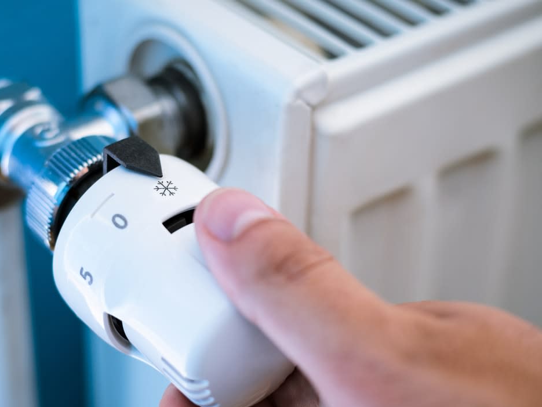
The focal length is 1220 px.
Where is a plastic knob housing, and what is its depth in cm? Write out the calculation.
Position in the image: (162, 287)
Edges: (89, 188), (247, 406)
Apparent size = √((247 − 89)² + (406 − 188)²) = 269 px
Actual size ≈ 6.4 cm
Distance from the camera = focal length × actual size / apparent size = 1220 × 6.4 / 269 = 29.0 cm
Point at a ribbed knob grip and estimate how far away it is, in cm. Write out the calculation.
Position in the image: (59, 183)
Edges: (31, 229), (90, 136)
Apparent size = √((90 − 31)² + (229 − 136)²) = 110 px
Actual size ≈ 3.0 cm
Distance from the camera = focal length × actual size / apparent size = 1220 × 3.0 / 110 = 33.3 cm
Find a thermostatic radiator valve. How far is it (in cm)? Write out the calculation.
Position in the image: (120, 223)
Edges: (6, 80), (256, 402)
Apparent size = √((256 − 6)² + (402 − 80)²) = 408 px
Actual size ≈ 10.2 cm
Distance from the camera = focal length × actual size / apparent size = 1220 × 10.2 / 408 = 30.5 cm
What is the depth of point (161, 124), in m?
0.398
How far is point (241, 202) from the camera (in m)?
0.291
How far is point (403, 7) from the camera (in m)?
0.405
